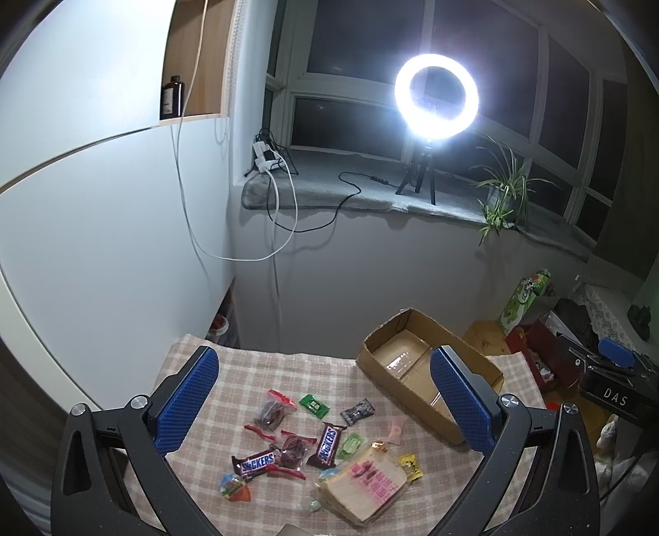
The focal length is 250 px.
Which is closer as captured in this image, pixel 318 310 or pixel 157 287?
pixel 157 287

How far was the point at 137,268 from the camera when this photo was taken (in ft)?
0.988

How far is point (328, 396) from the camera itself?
0.389 m

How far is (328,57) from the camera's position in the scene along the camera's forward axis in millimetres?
968

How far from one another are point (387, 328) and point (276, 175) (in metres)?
0.537

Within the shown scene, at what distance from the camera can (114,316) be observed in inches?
9.78

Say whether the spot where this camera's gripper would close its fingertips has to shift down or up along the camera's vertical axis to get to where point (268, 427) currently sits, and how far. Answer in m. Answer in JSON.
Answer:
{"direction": "down", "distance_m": 0.186}

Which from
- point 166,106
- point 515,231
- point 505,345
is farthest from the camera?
point 505,345

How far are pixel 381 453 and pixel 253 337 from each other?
817 millimetres

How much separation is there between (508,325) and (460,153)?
40.37 inches

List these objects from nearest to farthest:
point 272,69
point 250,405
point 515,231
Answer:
point 250,405 < point 515,231 < point 272,69

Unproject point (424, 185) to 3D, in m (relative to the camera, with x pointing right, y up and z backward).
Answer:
(0.379, 0.339, -0.877)

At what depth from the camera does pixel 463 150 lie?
1.233 metres

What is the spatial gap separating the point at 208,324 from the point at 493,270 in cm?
95.4

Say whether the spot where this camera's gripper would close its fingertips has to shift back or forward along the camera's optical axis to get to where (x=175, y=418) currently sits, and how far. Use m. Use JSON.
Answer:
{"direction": "back", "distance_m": 0.066}

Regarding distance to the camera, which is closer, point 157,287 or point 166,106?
point 157,287

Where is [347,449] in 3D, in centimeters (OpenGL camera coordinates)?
(3.4, -26.0, -30.9)

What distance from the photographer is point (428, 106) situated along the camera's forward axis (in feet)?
1.882

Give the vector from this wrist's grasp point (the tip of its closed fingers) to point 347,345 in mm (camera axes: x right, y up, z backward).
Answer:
(94, -259, -877)

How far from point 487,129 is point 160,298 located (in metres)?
1.732

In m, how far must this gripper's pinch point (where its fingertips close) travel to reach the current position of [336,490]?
0.248

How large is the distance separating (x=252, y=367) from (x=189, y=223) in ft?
1.008

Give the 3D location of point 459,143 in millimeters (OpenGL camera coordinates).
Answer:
(807, 778, -1215)

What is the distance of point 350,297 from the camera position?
862 millimetres

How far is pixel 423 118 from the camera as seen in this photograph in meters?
0.586

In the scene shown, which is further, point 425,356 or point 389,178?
point 389,178

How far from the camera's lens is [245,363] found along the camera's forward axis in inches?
16.37
